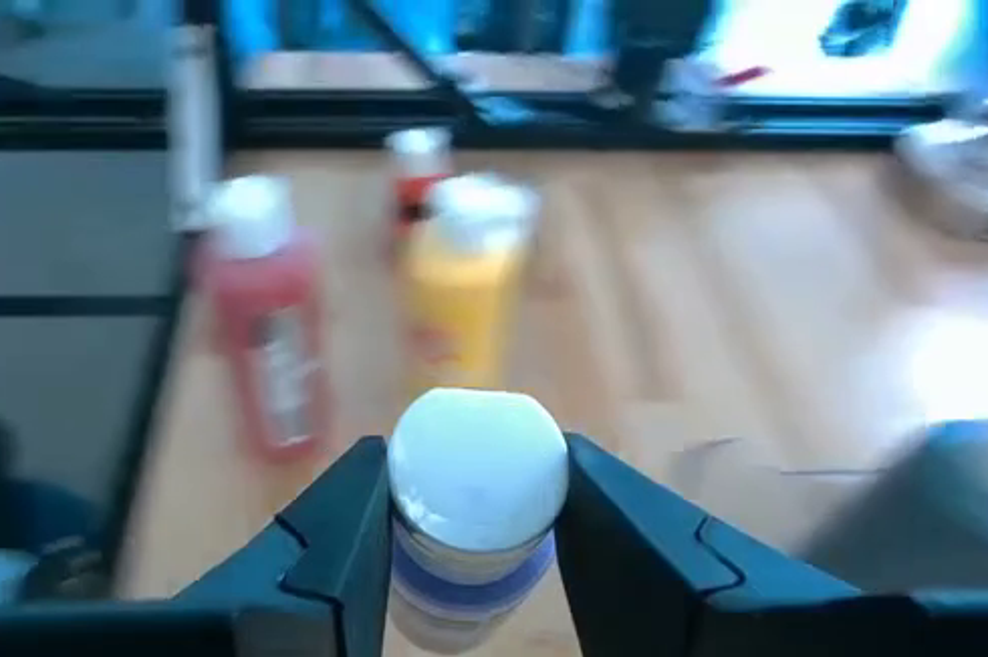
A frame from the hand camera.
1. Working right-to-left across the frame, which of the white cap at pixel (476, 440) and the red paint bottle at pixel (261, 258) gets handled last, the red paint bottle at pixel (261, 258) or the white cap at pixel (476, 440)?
the red paint bottle
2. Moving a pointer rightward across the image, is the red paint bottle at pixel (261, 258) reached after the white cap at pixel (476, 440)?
no
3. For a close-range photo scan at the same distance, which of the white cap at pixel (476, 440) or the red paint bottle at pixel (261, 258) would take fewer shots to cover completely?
the white cap
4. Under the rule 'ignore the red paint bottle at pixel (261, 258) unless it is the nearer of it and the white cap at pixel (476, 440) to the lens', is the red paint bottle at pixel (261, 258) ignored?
yes
